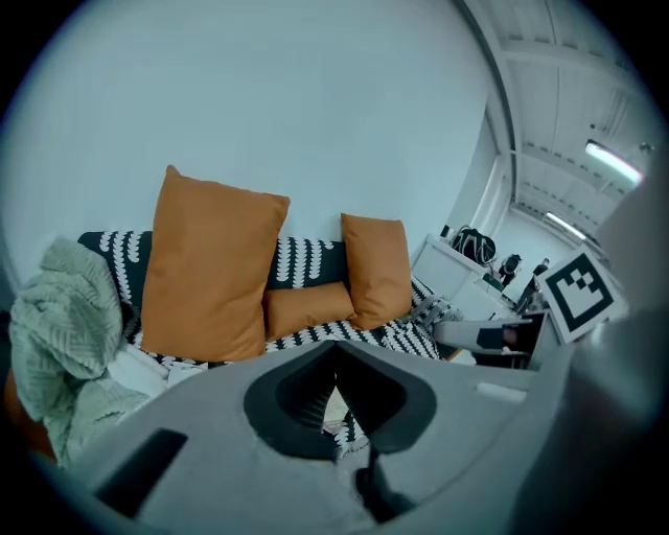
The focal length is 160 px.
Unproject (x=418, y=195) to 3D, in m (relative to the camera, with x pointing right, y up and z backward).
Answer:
(0.526, 0.424, -0.878)

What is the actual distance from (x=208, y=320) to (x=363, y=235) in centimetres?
60.7

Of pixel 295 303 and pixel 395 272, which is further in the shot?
pixel 395 272

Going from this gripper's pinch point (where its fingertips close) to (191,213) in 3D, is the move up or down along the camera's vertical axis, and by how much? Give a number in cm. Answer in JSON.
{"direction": "up", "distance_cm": 17.0}

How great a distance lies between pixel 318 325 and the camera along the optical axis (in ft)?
2.048

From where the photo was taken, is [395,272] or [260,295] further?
[395,272]

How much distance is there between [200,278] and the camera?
29.9cm

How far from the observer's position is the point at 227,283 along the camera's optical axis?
33.4 cm

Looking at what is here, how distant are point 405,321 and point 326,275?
1.616 ft

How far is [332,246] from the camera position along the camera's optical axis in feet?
2.298

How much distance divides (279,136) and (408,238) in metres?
0.970

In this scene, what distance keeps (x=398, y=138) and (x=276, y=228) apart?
2.329ft

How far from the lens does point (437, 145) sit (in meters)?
0.736

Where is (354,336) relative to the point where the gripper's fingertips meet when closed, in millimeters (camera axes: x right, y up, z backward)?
(76, -252, -505)

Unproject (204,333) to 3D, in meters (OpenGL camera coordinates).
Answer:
(-0.322, -0.175, -0.305)

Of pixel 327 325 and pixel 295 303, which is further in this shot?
pixel 327 325

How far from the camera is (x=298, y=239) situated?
0.624m

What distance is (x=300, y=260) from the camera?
61.7 cm

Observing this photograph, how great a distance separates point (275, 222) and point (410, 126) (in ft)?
2.640

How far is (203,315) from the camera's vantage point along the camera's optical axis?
302mm

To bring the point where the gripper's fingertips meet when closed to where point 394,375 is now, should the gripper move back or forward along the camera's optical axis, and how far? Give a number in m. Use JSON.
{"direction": "back", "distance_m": 0.054}

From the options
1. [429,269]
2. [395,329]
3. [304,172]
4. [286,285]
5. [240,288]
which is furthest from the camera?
[429,269]

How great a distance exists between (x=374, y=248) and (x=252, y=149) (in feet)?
1.936

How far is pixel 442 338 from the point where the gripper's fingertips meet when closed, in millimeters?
121

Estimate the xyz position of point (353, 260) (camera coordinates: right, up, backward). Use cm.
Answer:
(8.2, 1.2, -66.8)

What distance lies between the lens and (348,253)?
2.244 ft

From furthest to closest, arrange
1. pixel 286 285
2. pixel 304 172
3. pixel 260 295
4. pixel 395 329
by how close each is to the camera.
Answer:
pixel 395 329 > pixel 286 285 > pixel 304 172 > pixel 260 295
